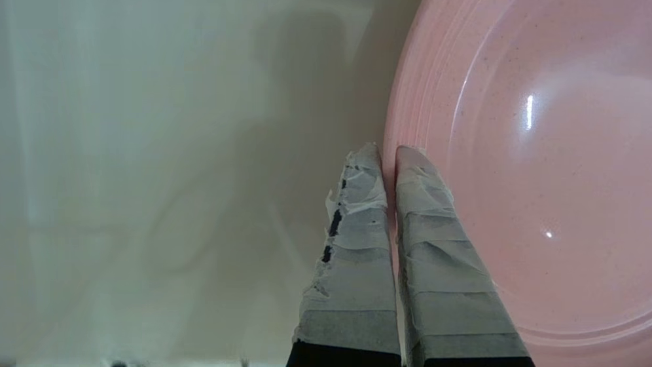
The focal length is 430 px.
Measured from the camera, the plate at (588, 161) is 18 centimetres away.
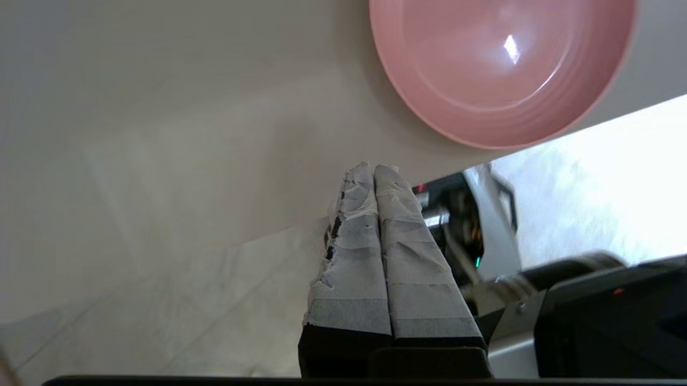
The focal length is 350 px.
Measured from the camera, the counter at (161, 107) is 24 centimetres away.
